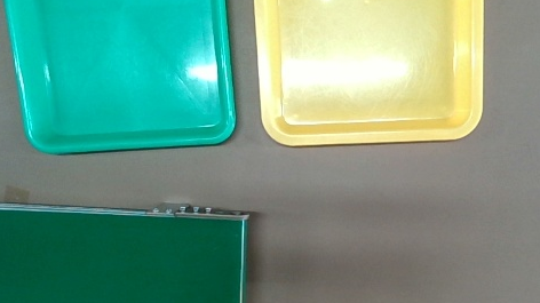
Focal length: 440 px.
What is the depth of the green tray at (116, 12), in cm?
50.9
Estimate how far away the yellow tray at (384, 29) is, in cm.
51.4
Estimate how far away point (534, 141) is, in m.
0.562
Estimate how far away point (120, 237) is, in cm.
50.2
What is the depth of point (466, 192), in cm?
57.0
